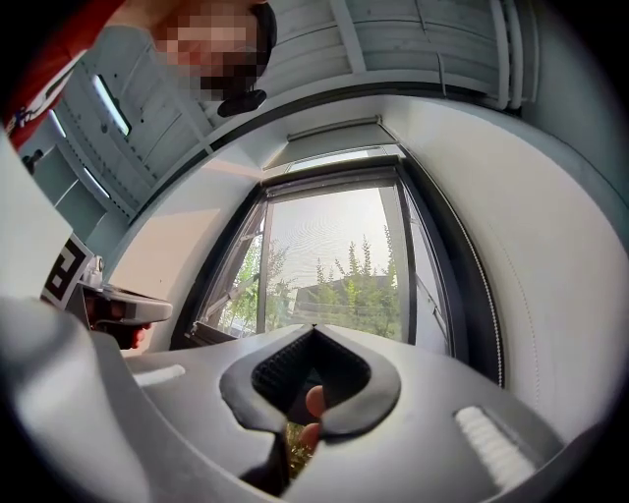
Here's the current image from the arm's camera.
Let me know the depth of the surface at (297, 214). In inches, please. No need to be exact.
~29 in

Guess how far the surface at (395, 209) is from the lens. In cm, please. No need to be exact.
~60 cm

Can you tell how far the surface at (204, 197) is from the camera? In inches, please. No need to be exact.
~18 in

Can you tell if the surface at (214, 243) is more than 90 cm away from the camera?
nope

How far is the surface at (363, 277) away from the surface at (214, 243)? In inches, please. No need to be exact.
~24 in

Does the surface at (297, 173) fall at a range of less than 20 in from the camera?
nope

